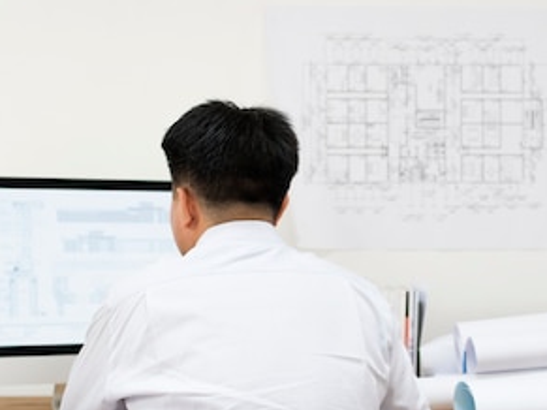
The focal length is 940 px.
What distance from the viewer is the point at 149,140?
7.52ft

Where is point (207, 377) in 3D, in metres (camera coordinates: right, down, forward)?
(-0.09, 0.23, 1.26)

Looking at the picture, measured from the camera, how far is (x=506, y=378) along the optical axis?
1717 millimetres

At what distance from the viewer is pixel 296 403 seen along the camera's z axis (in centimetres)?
125

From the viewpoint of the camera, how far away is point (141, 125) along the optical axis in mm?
2293

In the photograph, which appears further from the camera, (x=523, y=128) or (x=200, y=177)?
(x=523, y=128)

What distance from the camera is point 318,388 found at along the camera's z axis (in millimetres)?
1261

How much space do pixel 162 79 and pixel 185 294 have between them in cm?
109

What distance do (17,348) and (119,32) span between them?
790 mm

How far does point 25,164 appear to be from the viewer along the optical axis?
2.30 m

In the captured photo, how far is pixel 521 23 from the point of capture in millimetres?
2286

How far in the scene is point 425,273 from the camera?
227cm

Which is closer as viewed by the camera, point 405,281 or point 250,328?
point 250,328

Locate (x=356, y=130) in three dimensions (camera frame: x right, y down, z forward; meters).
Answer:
(0.20, -0.18, 2.28)

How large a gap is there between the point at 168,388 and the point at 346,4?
1284mm

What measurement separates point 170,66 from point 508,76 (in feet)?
2.67

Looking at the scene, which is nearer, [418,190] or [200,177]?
[200,177]

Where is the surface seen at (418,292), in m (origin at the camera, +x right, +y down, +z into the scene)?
(0.31, 0.19, 2.02)

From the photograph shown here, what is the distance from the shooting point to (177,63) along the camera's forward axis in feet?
7.54

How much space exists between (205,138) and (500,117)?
1.08 metres

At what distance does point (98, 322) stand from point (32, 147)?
1.02 meters
